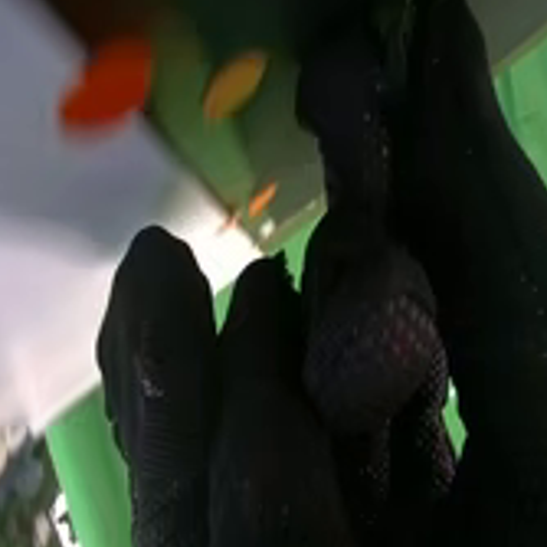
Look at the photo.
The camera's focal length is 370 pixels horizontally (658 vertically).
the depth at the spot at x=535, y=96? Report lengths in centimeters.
109.7 cm
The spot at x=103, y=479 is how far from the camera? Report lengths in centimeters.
130.5 cm
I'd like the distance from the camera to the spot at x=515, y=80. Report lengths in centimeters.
110.6 cm
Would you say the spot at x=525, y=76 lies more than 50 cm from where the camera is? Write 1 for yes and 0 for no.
1
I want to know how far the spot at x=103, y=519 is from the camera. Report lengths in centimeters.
130.0 cm
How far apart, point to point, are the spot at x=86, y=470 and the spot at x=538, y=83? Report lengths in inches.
64.8 in
